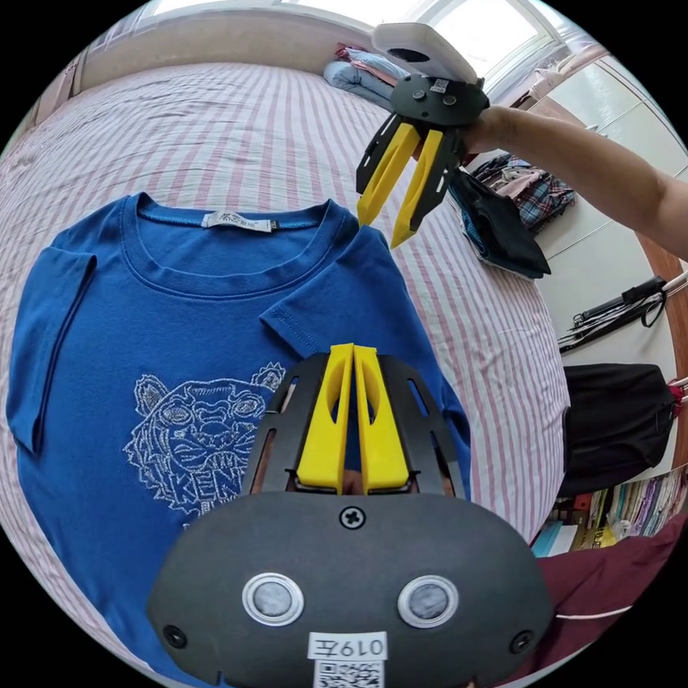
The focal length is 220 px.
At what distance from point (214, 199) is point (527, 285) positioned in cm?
151.8

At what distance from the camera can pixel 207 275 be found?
0.334 m

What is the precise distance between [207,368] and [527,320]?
1.258 metres

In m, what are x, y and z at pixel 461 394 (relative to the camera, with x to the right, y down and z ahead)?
(0.304, 0.129, 0.516)

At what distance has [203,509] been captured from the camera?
0.216m

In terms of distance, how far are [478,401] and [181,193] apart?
921mm

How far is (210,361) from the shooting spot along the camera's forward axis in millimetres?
297

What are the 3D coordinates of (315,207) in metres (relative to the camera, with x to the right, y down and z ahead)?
(-0.069, -0.326, 0.466)

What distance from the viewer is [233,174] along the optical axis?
1.375 feet

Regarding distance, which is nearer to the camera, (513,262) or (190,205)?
(190,205)

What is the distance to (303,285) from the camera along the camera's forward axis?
1.342ft

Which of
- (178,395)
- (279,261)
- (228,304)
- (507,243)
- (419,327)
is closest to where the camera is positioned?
(178,395)

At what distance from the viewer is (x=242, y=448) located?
0.275 meters

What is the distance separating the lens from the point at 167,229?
31.6 cm

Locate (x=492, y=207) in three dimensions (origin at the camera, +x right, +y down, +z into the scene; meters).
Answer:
(0.724, -0.666, 0.808)

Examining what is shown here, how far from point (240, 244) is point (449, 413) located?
553mm

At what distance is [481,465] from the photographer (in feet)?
1.567

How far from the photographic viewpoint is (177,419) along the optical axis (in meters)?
0.247

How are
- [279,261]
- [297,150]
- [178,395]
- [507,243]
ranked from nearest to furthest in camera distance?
[178,395] → [279,261] → [297,150] → [507,243]

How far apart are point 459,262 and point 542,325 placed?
762mm

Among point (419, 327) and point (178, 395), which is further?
point (419, 327)

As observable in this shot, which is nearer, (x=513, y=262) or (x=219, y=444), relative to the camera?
(x=219, y=444)

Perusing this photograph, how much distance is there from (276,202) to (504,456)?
961 mm
